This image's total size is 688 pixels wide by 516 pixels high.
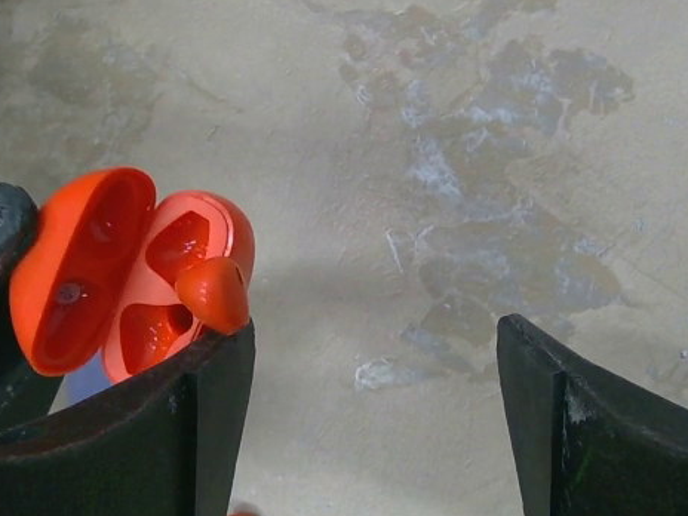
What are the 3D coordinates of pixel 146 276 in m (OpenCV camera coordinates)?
(-0.046, 0.004, 0.138)

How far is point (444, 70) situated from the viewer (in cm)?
25.5

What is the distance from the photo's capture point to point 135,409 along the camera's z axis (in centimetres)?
8.8

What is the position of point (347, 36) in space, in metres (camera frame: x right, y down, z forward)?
(0.002, -0.101, 0.266)

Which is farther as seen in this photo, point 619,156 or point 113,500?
point 619,156

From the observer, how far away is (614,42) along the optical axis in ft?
0.788

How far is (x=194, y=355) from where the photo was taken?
0.377ft

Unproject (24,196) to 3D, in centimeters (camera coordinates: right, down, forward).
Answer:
(-6.8, -1.3, 12.7)

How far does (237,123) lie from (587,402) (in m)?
0.222

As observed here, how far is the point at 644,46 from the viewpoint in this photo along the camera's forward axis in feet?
0.779

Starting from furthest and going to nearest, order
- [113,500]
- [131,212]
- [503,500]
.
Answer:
[503,500]
[131,212]
[113,500]

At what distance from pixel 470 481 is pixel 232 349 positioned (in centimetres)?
14.9

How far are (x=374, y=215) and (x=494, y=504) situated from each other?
0.428 feet

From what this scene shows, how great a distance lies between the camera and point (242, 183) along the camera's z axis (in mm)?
270

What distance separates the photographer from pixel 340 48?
26.6cm

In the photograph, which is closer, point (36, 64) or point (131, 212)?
point (131, 212)

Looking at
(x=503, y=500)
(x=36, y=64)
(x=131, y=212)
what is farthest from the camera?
(x=36, y=64)

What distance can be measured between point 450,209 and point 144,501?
0.621ft

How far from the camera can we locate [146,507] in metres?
0.083

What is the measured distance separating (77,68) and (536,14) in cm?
22.0

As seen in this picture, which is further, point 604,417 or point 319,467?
point 319,467

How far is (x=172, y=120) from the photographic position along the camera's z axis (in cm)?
28.1

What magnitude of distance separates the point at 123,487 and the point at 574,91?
231 mm
